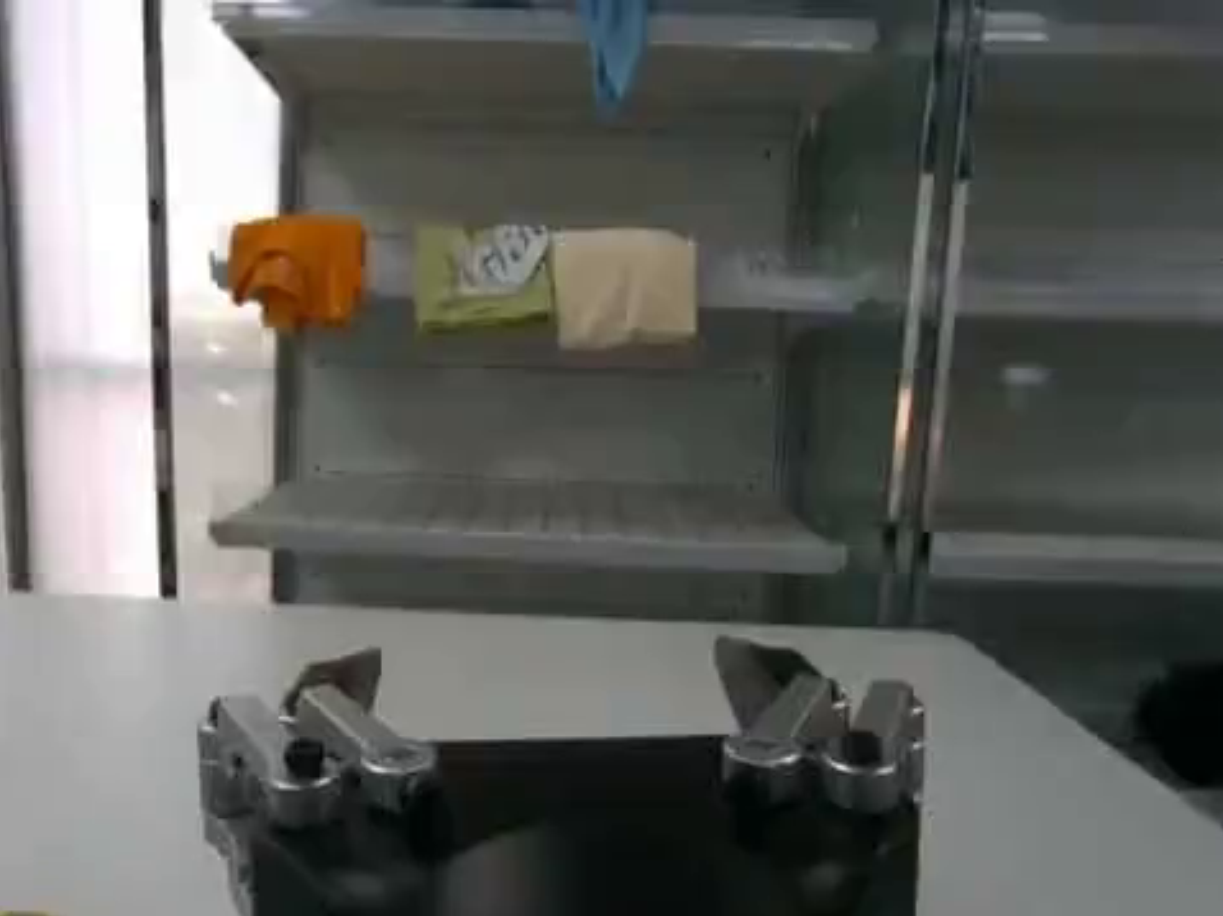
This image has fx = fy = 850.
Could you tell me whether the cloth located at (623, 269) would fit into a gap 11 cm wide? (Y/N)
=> N.
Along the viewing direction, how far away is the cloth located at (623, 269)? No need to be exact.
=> Approximately 114 cm.
